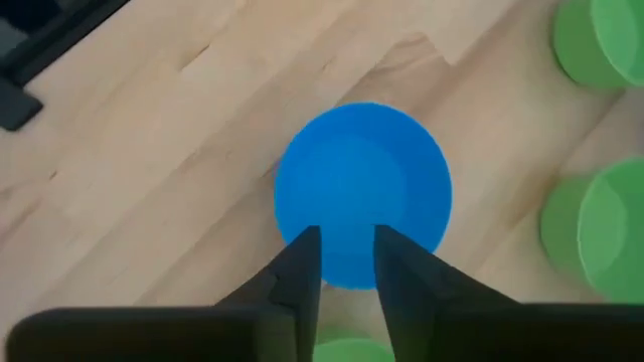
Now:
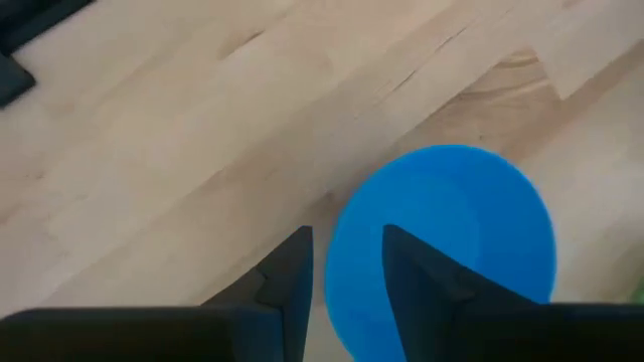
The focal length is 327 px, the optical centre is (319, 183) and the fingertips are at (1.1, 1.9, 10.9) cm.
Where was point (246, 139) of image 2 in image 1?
[207, 128]
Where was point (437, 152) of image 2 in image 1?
[348, 111]
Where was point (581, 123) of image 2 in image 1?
[469, 82]
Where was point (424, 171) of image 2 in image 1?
[343, 128]
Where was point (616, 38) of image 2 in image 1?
[482, 17]
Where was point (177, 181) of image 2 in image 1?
[158, 166]
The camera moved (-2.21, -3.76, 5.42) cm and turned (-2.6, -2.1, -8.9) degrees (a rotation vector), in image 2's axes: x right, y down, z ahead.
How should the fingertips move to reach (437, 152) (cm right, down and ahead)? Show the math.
Same point in image 1: (348, 111)
Lens distortion: small
Corrected for the turn = (348, 111) rotated by (2.6, 2.1, 8.9) degrees = (373, 101)
Disparity in x = 373 - 437 = -64 px
Pixels from centre = 373 - 319 = 54 px
Depth = (focal length * move right - pixels from centre * move ahead) / disparity = (327 * (-2.21) - 54 * 5.42) / (-64) = (-722.67 - 292.68) / (-64) = -1015.35 / (-64) = 15.9 cm
Right of the camera = (x - centre x) * depth / focal length = (437 - 319) * 15.9 / 327 = 5.7 cm
Down from the camera = (y - centre y) * depth / focal length = (152 - 183) * 15.9 / 327 = -1.5 cm
Offset = (right, down, depth) - fingertips = (5.7, -1.5, 15.9) - (1.1, 1.9, 10.9) = (4.6, -3.4, 5.0) cm
Would the fingertips close on that exact spot? no
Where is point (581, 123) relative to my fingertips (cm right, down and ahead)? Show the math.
Same point in image 1: (469, 82)
Lens distortion: small
Corrected for the turn = (469, 82) rotated by (2.6, 2.1, 8.9) degrees = (501, 90)
Disparity in x = 501 - 581 = -80 px
Pixels from centre = 501 - 319 = 182 px
Depth = (focal length * move right - pixels from centre * move ahead) / disparity = (327 * (-2.21) - 182 * 5.42) / (-80) = (-722.67 - 986.44) / (-80) = -1709.11 / (-80) = 21.4 cm
Right of the camera ≈ 17.4 cm
Down from the camera ≈ -4.0 cm
Offset = (right, down, depth) - fingertips = (17.4, -4.0, 21.4) - (1.1, 1.9, 10.9) = (16.3, -5.9, 10.5) cm
Would the fingertips close on that exact spot? no
